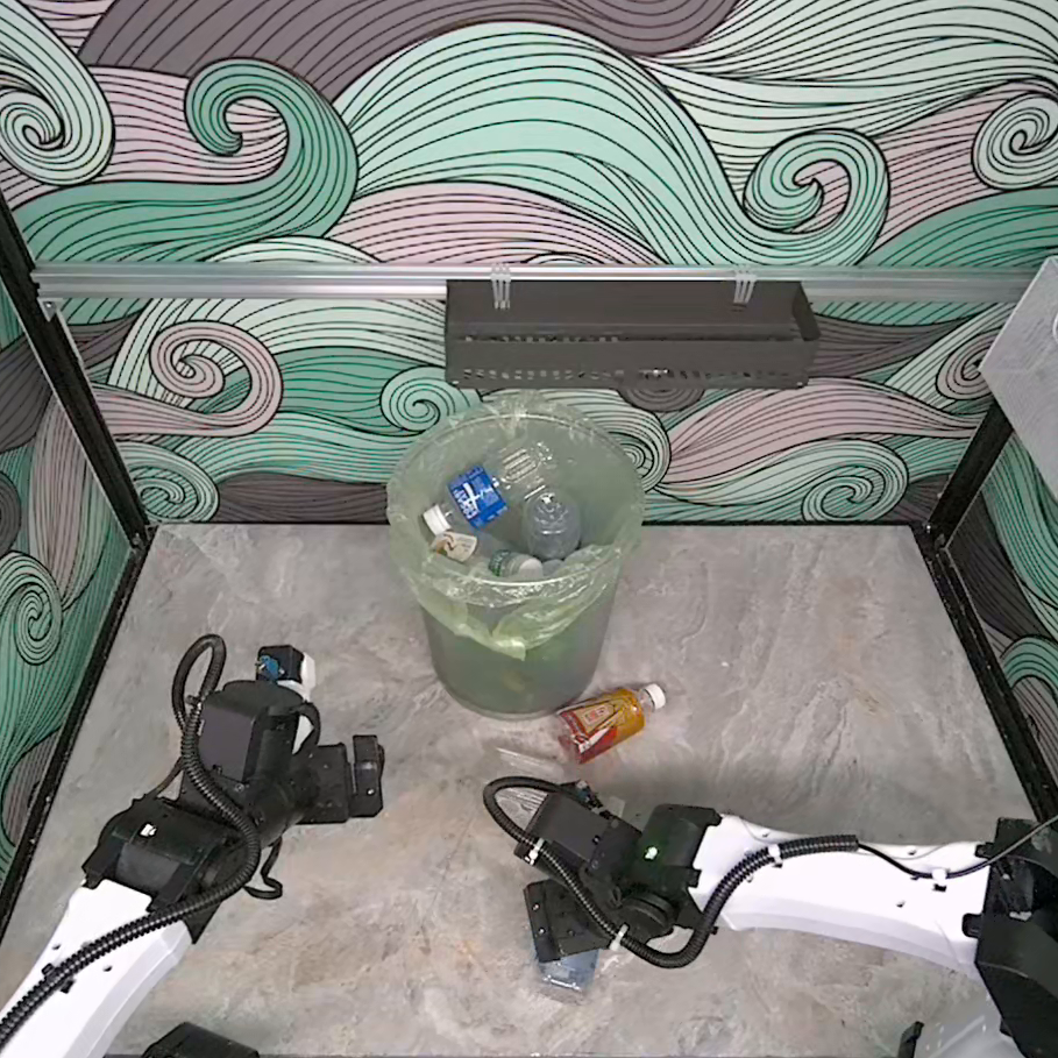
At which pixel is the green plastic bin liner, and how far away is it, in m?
(598, 461), 0.944 m
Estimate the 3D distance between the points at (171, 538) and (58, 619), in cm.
20.7
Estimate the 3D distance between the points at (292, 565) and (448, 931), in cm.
55.9
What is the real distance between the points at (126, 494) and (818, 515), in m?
1.015
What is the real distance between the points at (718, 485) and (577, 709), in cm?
44.8
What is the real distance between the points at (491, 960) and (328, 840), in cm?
22.1
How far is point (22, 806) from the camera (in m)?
0.985
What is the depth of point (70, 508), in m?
1.099
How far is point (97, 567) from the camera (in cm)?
117.3
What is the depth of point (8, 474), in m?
0.966
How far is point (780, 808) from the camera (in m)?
0.949
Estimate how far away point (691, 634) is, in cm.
111.2
